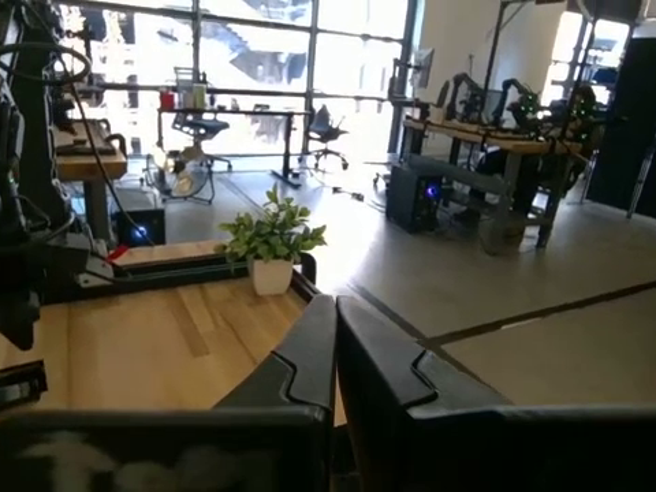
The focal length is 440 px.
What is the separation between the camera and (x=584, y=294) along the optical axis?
2.941 m

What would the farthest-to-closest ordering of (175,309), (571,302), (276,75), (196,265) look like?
(276,75) > (571,302) > (196,265) > (175,309)

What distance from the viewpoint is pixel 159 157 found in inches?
156.24

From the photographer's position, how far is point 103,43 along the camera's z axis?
3977 millimetres

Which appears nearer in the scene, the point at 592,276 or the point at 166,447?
the point at 166,447

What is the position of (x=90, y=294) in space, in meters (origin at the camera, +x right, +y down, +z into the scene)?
(-0.368, 0.075, 0.668)

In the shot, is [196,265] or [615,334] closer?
[196,265]

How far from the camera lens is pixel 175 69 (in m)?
4.322

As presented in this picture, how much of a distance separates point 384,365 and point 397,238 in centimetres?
358.1

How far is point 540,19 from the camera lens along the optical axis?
12.623 ft

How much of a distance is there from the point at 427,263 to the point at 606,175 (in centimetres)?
276.1

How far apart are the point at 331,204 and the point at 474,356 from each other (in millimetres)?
2460

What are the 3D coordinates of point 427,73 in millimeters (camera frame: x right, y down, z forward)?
(957, -1680, 4353)

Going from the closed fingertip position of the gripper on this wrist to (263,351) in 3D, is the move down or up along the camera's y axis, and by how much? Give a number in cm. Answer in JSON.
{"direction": "down", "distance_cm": 12.3}

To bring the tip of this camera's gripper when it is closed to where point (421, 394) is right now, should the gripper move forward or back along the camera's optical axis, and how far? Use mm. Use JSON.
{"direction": "back", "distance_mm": 47}

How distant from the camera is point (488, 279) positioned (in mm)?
3035

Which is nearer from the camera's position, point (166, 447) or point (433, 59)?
point (166, 447)

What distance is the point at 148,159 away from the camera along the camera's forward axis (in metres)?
3.916

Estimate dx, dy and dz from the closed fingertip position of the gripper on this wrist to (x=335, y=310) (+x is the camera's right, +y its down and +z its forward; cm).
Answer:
(-0.3, -0.4, -1.4)

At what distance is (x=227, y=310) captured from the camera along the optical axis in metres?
0.679

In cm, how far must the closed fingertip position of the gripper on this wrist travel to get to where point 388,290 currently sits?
267.1

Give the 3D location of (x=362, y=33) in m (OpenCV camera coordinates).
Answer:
(0.387, -2.394, 5.000)

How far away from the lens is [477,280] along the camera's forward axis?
299.6cm

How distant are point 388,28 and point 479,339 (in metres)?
4.051

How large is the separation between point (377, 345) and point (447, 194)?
3.905m

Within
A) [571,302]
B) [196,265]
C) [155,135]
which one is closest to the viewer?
[196,265]

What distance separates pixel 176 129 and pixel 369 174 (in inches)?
86.88
